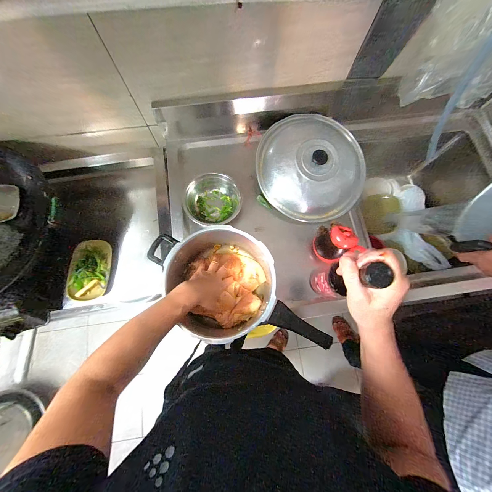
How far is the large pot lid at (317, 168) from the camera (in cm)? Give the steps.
Opposite edges: (255, 168), (365, 168)
Actual size ≈ 32.4 cm
Apparent size = 365 − 255 = 110 px
Focal length ≈ 210 px
Depth = focal length × actual size ÷ apparent size = 210 × 32.4 ÷ 110 = 61.9 cm
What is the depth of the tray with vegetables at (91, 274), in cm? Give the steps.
Opposite edges: (94, 239), (84, 301)
Actual size ≈ 20.9 cm
Apparent size = √((94 − 84)² + (301 − 239)²) = 63 px
Depth = focal length × actual size ÷ apparent size = 210 × 20.9 ÷ 63 = 69.7 cm
